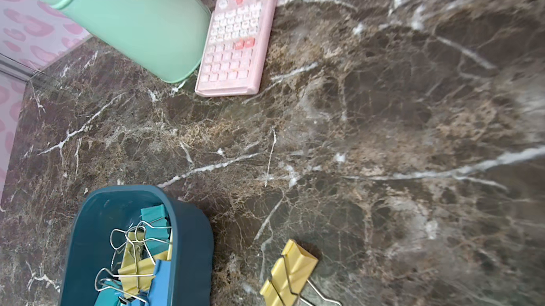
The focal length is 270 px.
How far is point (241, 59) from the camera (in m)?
0.273
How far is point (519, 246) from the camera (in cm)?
15.3
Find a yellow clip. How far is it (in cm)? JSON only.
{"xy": [294, 255], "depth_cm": 20.5}
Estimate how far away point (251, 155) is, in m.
0.264
